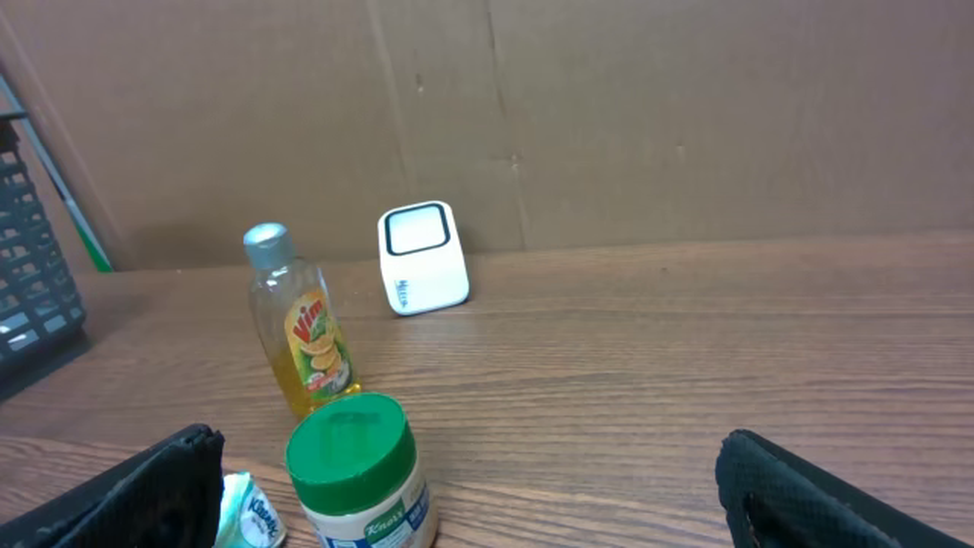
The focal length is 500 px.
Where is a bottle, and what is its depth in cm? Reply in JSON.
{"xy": [299, 329], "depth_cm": 36.9}
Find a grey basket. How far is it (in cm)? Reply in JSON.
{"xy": [41, 312], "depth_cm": 55.9}
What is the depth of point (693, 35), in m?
0.492
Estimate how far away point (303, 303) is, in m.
0.368
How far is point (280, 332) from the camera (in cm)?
37.0
